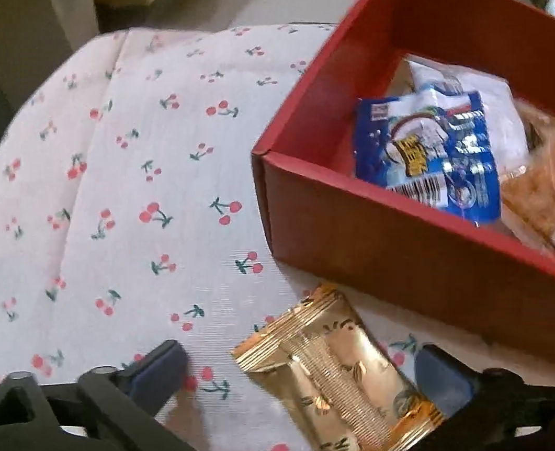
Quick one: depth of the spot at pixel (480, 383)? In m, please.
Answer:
0.083 m from the camera.
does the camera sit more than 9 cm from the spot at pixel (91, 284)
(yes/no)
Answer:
yes
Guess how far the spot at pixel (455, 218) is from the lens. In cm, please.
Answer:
10.1 cm.
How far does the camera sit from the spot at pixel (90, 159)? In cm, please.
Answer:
I'd say 20.5 cm.
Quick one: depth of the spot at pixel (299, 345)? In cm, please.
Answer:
Its depth is about 14.4 cm.
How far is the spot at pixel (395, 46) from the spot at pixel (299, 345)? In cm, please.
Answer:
Just about 20.2 cm.
